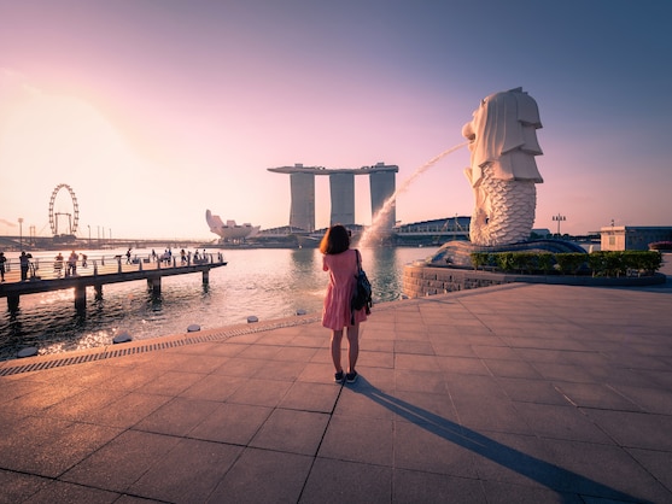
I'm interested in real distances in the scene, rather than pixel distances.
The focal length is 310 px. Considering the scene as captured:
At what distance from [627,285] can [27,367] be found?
19.4 meters

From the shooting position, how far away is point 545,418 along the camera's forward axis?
3.26 metres

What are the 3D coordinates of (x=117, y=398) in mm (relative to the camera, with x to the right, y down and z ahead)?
(-2672, 1798, 3743)

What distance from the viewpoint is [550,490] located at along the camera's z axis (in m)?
2.27

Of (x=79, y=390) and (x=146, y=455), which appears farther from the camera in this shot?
(x=79, y=390)

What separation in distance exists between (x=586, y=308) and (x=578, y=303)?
2.62 ft

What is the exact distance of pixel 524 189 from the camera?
24.3 metres

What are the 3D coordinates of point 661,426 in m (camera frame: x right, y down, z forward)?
(3.27, 1.75, 3.10)

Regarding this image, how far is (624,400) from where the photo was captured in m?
3.63

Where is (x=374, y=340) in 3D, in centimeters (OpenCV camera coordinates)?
(75, 173, 597)

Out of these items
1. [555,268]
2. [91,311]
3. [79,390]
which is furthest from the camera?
[91,311]

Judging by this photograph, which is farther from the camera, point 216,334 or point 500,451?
point 216,334

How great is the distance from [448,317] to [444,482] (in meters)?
5.83

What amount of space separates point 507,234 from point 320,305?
1592cm

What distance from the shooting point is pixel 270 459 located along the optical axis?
8.61ft

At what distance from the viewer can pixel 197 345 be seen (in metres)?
5.72

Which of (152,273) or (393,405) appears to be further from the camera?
(152,273)

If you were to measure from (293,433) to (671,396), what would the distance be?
452 centimetres

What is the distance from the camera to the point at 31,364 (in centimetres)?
472

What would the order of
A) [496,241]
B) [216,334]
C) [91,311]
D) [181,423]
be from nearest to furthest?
[181,423] < [216,334] < [91,311] < [496,241]

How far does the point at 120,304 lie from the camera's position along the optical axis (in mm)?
22661

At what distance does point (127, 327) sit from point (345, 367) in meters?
17.0

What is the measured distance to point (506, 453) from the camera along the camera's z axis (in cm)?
268
